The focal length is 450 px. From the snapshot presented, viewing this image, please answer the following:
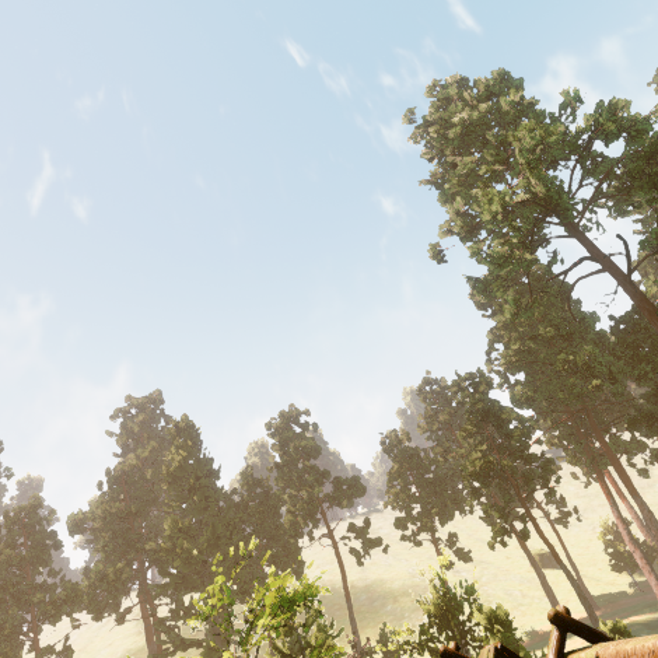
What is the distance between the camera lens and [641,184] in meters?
33.8

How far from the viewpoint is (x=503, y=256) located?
114 feet

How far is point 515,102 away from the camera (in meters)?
37.5

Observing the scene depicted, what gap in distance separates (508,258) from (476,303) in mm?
19795

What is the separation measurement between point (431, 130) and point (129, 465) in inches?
1984

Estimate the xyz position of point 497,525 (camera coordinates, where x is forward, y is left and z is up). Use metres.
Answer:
(35.51, -13.74, -15.95)

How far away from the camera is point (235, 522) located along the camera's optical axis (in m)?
50.6

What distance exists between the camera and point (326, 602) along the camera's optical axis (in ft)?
233

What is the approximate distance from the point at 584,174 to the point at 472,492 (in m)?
30.0

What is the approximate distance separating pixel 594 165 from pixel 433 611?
34538 millimetres

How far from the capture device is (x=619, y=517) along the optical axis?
133ft

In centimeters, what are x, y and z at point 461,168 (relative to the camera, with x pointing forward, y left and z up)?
(4092, -1211, 1455)

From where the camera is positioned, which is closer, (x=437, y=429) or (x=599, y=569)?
(x=437, y=429)

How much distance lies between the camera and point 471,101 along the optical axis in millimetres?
42136

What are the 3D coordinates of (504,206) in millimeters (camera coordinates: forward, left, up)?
(34095, -13439, 9308)

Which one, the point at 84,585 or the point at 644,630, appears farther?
the point at 84,585

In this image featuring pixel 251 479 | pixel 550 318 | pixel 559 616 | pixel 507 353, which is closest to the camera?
pixel 559 616

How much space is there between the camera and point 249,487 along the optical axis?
171ft

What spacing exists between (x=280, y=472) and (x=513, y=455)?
2634 cm

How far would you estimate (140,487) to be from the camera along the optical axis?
5316cm

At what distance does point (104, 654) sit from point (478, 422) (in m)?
75.0

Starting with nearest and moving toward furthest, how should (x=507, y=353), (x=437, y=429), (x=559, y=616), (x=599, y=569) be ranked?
(x=559, y=616) → (x=507, y=353) → (x=437, y=429) → (x=599, y=569)

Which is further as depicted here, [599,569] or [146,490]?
[599,569]
